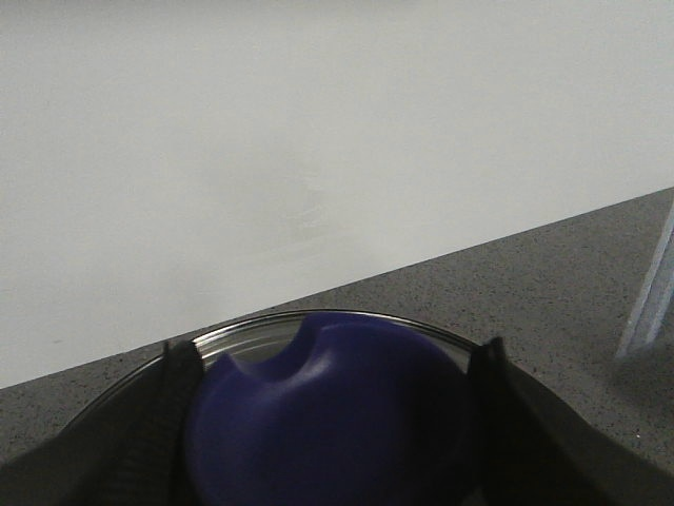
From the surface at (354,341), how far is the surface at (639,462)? Approximately 64 mm.
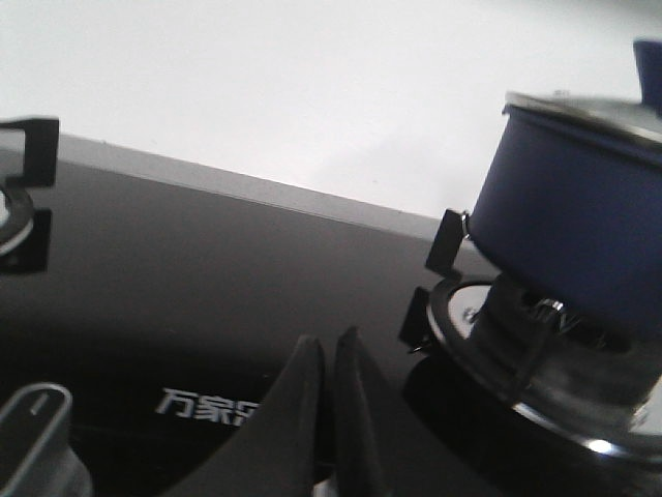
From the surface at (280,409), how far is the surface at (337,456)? Approximately 30 mm.
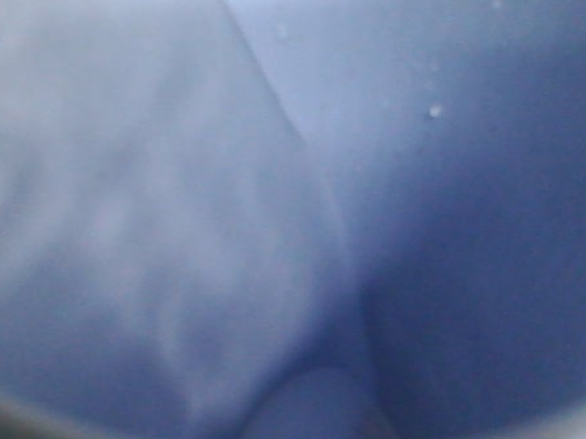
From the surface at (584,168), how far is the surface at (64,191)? Approximately 93 mm.
